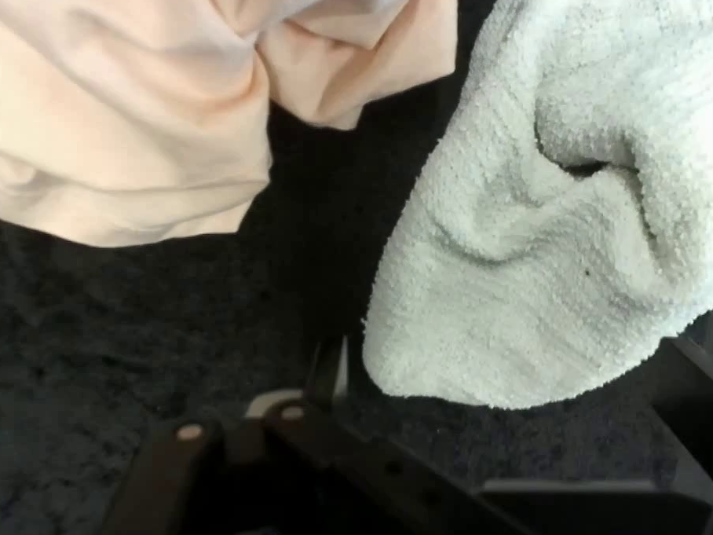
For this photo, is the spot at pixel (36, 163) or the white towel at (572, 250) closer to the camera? The spot at pixel (36, 163).
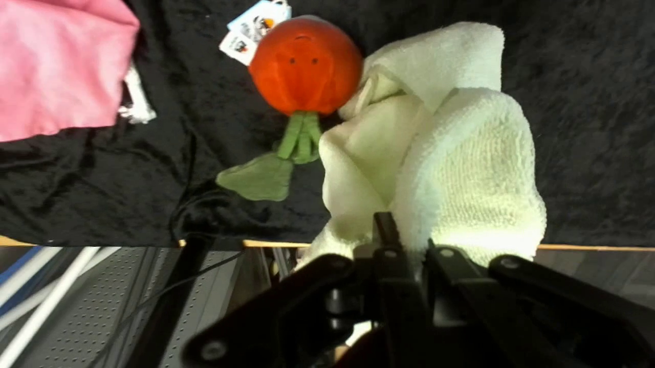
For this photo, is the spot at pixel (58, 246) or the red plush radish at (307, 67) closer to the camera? The red plush radish at (307, 67).
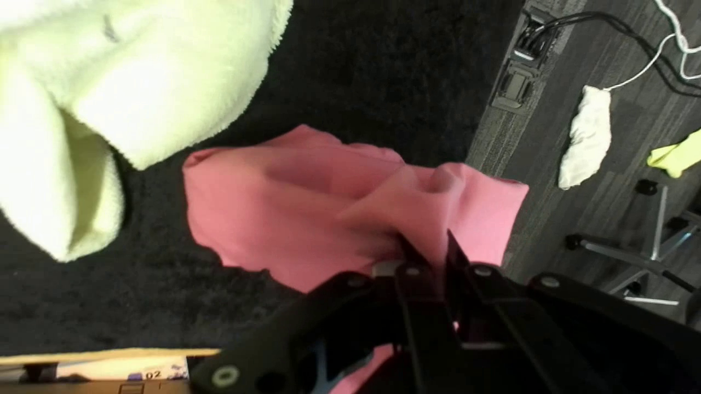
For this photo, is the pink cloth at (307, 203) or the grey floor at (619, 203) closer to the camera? The pink cloth.
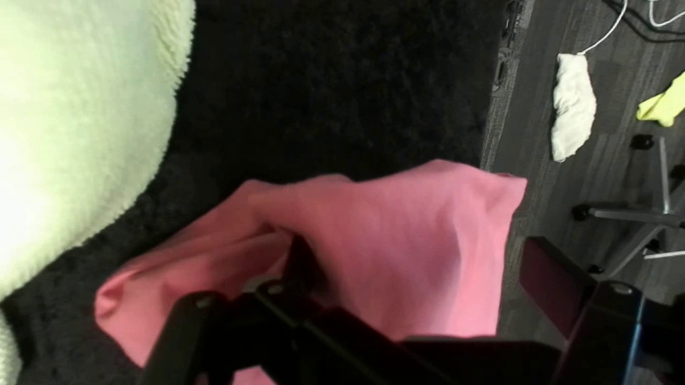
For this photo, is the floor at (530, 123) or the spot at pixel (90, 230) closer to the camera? The spot at pixel (90, 230).
